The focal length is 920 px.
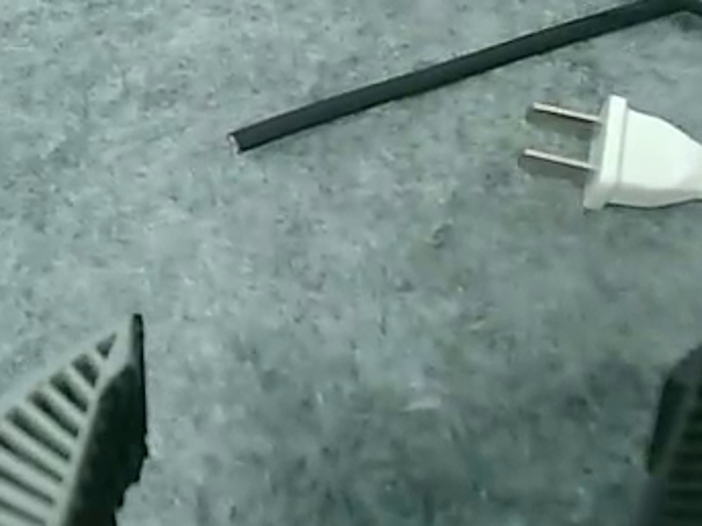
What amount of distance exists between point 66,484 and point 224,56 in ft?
0.507

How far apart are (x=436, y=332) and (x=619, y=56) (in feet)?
0.287

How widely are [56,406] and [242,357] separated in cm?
9.1

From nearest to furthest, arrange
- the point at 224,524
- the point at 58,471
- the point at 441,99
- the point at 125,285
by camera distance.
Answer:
the point at 58,471 < the point at 224,524 < the point at 125,285 < the point at 441,99

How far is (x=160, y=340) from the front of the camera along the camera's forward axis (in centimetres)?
19.4

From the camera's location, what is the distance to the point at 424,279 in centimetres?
20.2

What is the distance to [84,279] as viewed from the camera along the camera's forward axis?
19.9 centimetres

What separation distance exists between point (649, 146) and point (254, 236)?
87mm

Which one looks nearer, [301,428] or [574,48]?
[301,428]

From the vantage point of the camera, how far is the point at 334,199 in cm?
21.0

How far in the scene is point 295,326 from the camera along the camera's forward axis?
19.7 cm

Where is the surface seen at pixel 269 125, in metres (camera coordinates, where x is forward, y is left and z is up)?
(0.214, 0.019, 0.032)

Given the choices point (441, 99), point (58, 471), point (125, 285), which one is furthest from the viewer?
point (441, 99)

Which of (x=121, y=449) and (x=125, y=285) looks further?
(x=125, y=285)

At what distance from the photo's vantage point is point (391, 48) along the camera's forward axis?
0.231 metres

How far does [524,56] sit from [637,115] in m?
0.034

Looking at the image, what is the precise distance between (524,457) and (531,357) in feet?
0.067

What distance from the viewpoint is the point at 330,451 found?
18.5 centimetres

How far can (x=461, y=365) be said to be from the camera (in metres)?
0.194

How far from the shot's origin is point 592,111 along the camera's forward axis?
8.83 inches

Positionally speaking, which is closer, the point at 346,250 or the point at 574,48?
the point at 346,250

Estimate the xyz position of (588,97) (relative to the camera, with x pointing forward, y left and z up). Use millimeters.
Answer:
(226, -56, 40)

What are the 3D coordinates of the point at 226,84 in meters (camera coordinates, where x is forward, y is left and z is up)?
(0.224, 0.031, 0.044)
